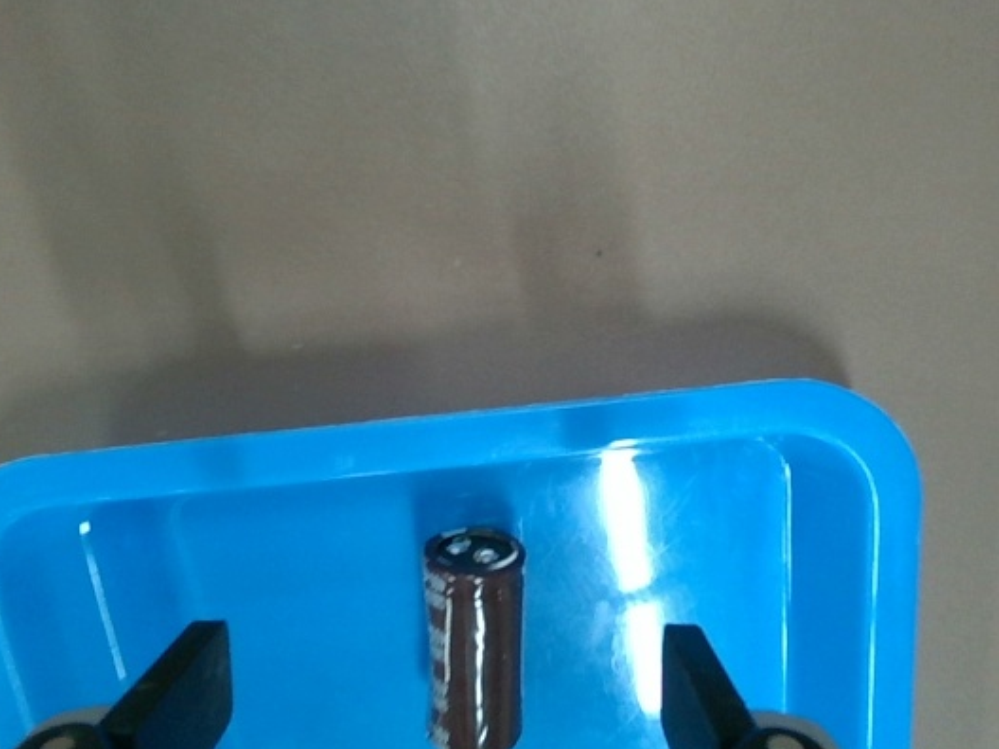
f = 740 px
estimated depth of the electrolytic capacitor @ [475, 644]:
20 cm.
